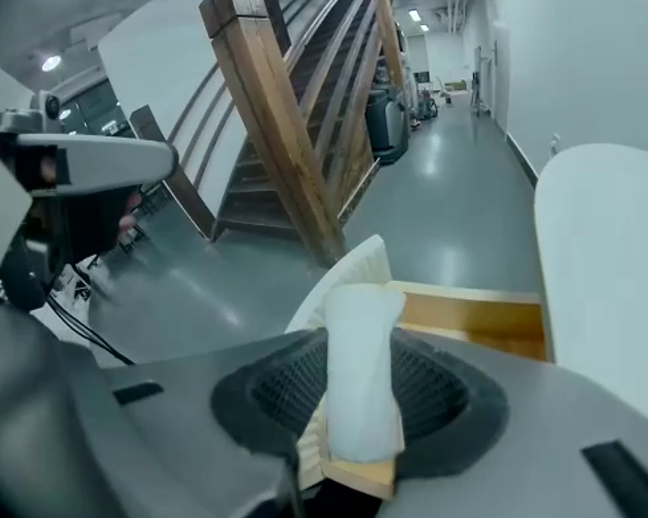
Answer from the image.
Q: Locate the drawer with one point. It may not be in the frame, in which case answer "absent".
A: (473, 317)
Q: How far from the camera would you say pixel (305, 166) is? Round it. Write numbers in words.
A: Seventy-three centimetres
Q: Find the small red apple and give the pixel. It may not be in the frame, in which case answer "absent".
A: absent
